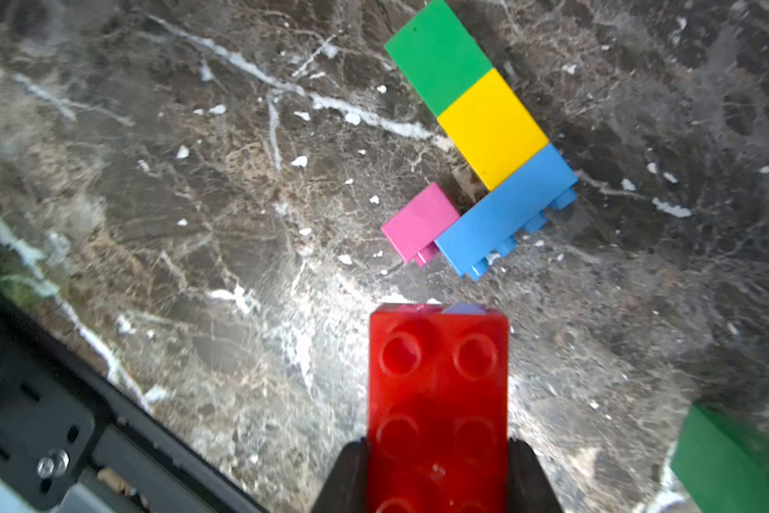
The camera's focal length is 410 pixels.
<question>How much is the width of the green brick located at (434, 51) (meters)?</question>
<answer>0.03</answer>
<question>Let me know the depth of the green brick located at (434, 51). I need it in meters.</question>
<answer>0.18</answer>
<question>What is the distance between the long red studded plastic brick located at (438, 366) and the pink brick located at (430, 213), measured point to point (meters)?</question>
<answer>0.10</answer>
